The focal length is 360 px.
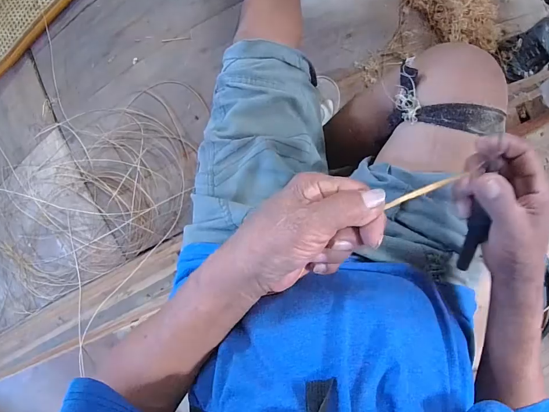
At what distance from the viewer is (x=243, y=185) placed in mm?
389

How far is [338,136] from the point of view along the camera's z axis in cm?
47.7

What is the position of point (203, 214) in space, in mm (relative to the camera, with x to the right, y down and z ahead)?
(-83, 10, 412)

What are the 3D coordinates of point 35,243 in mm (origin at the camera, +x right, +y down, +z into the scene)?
(-708, 98, 877)

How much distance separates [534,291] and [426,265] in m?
0.120

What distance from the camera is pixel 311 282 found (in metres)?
0.284

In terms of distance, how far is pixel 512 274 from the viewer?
0.223 metres

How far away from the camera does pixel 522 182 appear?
0.699ft

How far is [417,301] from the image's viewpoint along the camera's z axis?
28.6cm

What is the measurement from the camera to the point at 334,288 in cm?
27.9

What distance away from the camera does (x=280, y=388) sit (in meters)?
0.227

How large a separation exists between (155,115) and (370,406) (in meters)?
0.711

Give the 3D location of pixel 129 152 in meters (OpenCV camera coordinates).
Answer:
(-0.334, -0.125, 0.767)

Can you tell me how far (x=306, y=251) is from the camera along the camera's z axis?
0.744ft
